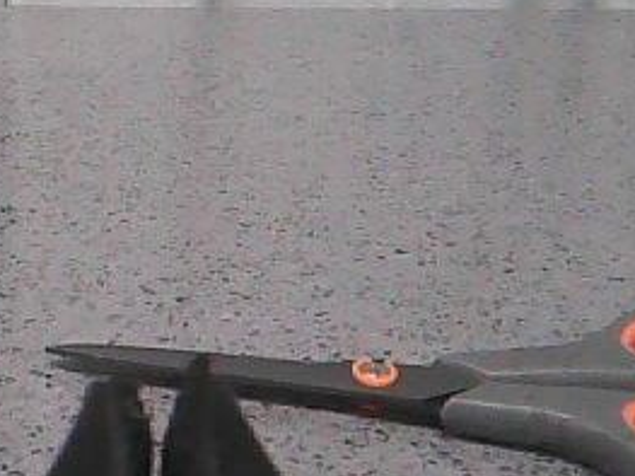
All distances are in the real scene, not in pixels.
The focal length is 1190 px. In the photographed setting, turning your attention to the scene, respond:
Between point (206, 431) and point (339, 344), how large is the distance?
0.721ft

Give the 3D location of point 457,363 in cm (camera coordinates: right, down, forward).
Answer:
(3.4, 3.0, 30.5)

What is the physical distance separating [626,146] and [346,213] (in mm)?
126

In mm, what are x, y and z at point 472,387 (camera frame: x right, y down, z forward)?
(36, 35, 293)

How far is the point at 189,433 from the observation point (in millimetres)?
101

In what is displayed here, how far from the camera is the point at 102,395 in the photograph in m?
0.108

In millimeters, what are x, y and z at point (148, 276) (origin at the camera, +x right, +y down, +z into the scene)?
(-49, 11, 343)

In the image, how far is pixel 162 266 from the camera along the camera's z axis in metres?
0.350

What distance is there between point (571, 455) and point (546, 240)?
0.369 feet

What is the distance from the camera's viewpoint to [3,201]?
15.06 inches

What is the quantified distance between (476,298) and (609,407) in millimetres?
69

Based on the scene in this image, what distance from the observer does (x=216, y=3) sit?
24.28 inches

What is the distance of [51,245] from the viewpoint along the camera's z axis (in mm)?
357

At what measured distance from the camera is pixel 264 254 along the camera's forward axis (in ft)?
1.183

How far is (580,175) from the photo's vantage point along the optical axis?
0.432m

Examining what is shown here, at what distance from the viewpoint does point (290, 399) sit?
293 millimetres

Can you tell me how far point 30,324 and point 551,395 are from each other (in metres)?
0.133
